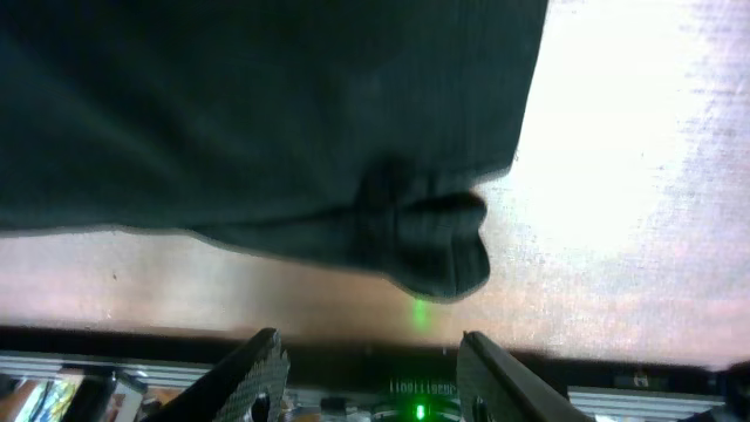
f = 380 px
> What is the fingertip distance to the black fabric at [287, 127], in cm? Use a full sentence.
The distance separating the black fabric at [287, 127] from the fingertips is 7.1 centimetres.
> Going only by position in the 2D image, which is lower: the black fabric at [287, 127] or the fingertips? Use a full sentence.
In the 2D image, the fingertips appear lower than the black fabric at [287, 127].
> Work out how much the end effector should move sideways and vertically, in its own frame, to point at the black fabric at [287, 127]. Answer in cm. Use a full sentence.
The gripper should go 2.7 centimetres to the left and 4.5 centimetres up.
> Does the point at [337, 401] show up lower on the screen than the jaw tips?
Yes.
